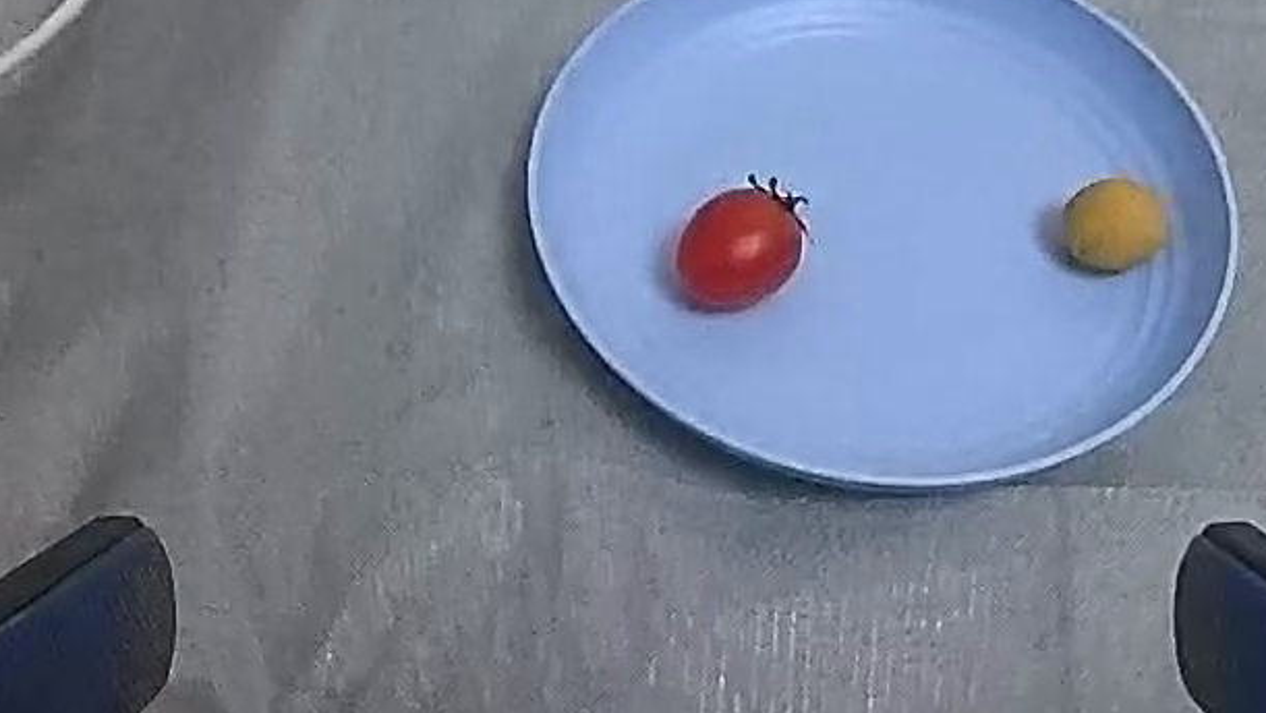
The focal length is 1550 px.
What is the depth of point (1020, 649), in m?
0.350
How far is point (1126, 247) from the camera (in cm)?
41.1
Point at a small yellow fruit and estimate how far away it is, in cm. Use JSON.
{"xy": [1115, 222], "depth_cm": 41.1}
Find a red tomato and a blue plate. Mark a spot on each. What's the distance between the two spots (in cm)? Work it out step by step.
Red tomato: at (734, 249), depth: about 40.1 cm
Blue plate: at (931, 92), depth: about 46.0 cm
Offset in the image plane: about 7.5 cm
Depth offset = 46.0 - 40.1 = 5.9 cm
Straight-line distance = sqrt(offset in the image plane^2 + depth offset^2) = sqrt(7.5^2 + 5.9^2) = 9.5 cm
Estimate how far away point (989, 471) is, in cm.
36.5
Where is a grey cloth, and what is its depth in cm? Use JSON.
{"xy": [516, 672], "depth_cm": 34.5}
